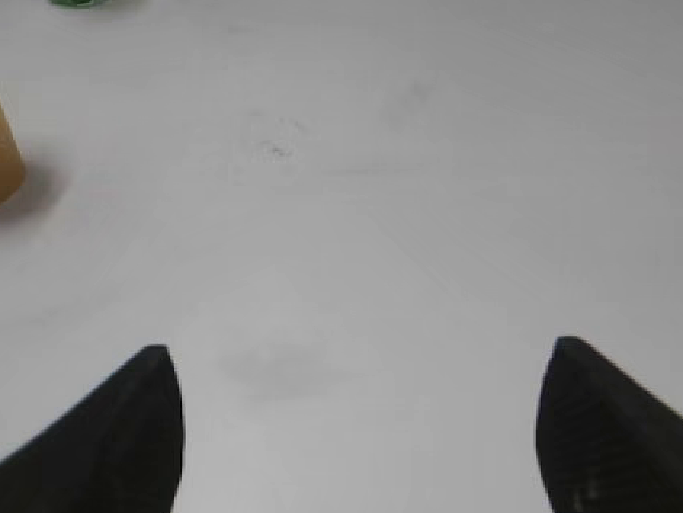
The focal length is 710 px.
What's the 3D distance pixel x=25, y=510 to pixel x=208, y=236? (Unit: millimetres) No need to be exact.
351 millimeters
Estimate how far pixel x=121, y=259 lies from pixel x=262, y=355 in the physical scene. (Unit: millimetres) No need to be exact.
107 millimeters
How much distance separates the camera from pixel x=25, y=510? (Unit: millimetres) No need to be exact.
74 millimeters
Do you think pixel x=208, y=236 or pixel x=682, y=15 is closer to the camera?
Pixel x=208, y=236
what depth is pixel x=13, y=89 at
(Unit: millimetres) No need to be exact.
515 millimeters
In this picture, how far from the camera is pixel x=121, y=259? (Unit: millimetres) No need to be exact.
412 millimeters
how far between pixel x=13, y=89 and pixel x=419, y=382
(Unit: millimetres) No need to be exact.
362 millimeters
